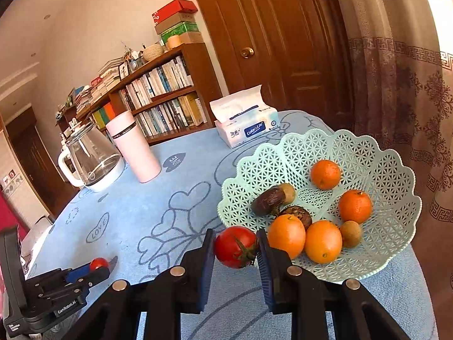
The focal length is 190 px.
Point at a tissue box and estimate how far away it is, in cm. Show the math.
Position in the image: (238, 130)
Edges: (244, 112), (252, 138)
Apparent size = √((252 − 244)² + (138 − 112)²) = 27 px
True size ≈ 5.9 cm
Depth = focal length × true size / apparent size = 190 × 5.9 / 27 = 41.5 cm
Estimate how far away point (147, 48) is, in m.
0.872
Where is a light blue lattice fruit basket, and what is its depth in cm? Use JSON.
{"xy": [371, 170], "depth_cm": 20.1}
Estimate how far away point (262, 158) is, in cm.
26.1
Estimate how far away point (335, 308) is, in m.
0.061
